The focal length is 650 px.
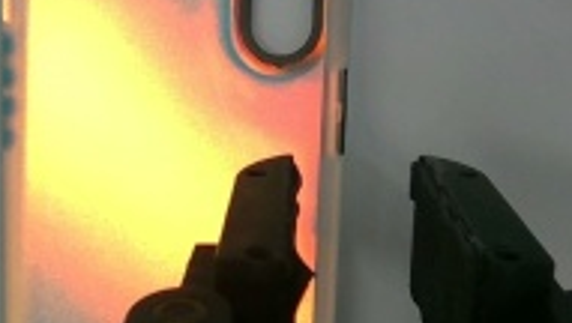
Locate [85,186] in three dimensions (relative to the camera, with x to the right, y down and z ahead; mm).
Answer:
(-41, 5, 134)

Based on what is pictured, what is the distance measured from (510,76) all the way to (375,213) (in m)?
0.036

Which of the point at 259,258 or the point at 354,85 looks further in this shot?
the point at 354,85

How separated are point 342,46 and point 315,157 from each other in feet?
0.071

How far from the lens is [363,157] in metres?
0.125

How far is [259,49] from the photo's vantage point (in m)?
0.126

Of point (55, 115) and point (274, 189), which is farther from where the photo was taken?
point (55, 115)

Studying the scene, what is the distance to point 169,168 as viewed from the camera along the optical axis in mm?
131

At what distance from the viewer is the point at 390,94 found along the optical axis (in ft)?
0.402

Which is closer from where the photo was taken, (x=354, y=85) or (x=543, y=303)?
(x=543, y=303)

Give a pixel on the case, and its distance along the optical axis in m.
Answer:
(133, 112), 0.131 m

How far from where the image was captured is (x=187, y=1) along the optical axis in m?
0.127

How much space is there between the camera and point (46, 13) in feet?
0.434

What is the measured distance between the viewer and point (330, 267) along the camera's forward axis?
12.8 cm

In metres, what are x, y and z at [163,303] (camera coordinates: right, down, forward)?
(-0.013, 0.015, 0.071)

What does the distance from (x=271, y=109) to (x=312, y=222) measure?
2.4 centimetres

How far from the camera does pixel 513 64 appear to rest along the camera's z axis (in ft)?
0.389
